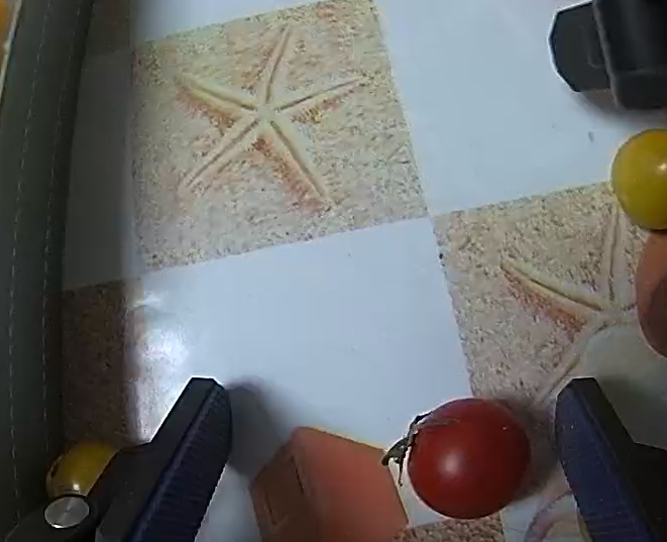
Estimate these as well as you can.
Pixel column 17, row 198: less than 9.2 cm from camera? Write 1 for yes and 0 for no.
0
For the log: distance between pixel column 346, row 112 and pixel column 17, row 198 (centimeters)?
7.7
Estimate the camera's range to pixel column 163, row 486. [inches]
3.4
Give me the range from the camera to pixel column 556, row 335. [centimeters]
12.6
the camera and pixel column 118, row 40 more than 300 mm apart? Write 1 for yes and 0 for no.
0
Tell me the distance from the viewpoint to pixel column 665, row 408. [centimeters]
12.0
